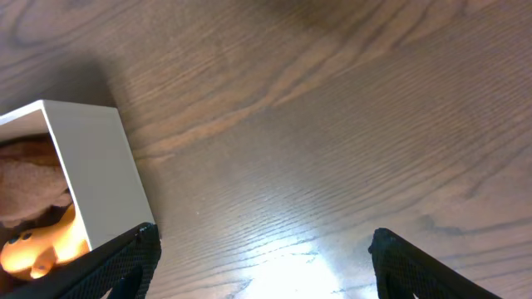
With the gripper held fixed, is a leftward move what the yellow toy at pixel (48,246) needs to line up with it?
no
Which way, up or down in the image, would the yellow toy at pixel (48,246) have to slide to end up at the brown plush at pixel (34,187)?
up
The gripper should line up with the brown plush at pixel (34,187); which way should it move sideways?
left
